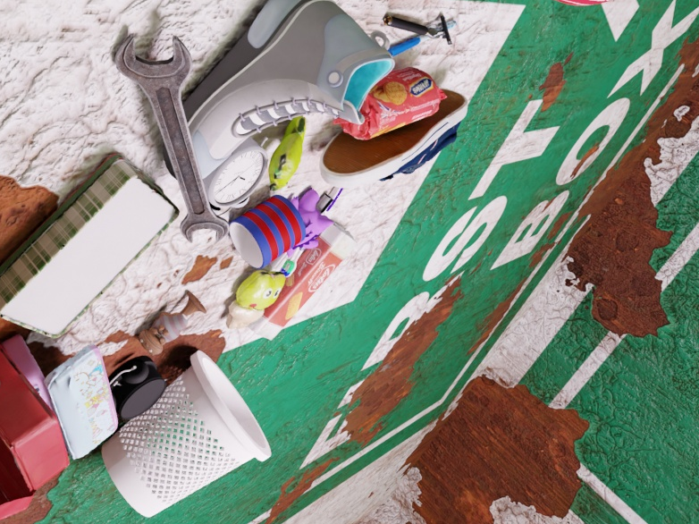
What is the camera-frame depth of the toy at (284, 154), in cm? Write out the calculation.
Opposite edges: (305, 119), (270, 190)
Real size across the line of sight ~ 9.9 cm
Apparent size = sqrt((305 - 270)**2 + (190 - 119)**2) = 79 px
Focal length ~ 820 px
Distance = focal length * real size / apparent size = 820 * 9.9 / 79 = 102.8 cm
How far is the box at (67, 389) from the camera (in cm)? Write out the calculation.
Opposite edges: (13, 335), (87, 454)
Real size across the line of sight ~ 17.0 cm
Apparent size = sqrt((87 - 13)**2 + (454 - 335)**2) = 140 px
Distance = focal length * real size / apparent size = 820 * 17.0 / 140 = 99.6 cm
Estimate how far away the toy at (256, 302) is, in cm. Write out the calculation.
Opposite edges: (279, 271), (229, 328)
Real size across the line of sight ~ 11.7 cm
Apparent size = sqrt((279 - 229)**2 + (328 - 271)**2) = 76 px
Distance = focal length * real size / apparent size = 820 * 11.7 / 76 = 126.2 cm
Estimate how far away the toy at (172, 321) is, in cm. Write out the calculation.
Opposite edges: (144, 348), (198, 298)
Real size across the line of sight ~ 10.1 cm
Apparent size = sqrt((198 - 144)**2 + (348 - 298)**2) = 74 px
Distance = focal length * real size / apparent size = 820 * 10.1 / 74 = 111.9 cm
